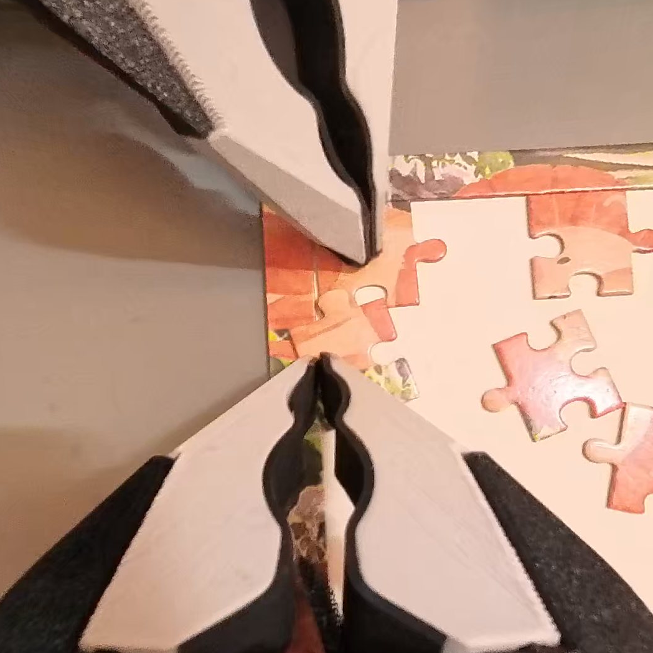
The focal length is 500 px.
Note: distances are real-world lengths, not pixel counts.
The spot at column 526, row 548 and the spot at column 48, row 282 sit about 16.1 cm from each other.
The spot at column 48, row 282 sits 16.8 cm from the camera.
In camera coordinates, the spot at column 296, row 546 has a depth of 14.7 cm.
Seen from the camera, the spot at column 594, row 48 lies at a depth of 18.4 cm.
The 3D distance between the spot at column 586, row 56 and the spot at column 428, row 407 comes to 12.7 cm.
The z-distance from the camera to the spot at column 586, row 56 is 18.3 cm.
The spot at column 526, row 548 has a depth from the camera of 7.1 cm.
